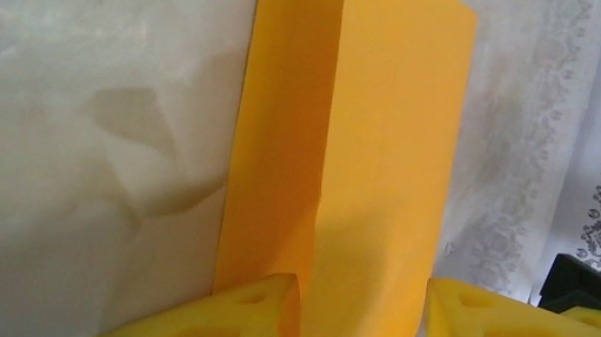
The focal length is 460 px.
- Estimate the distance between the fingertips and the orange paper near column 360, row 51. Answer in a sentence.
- Right now, the orange paper near column 360, row 51 is 5.0 cm from the gripper tips.
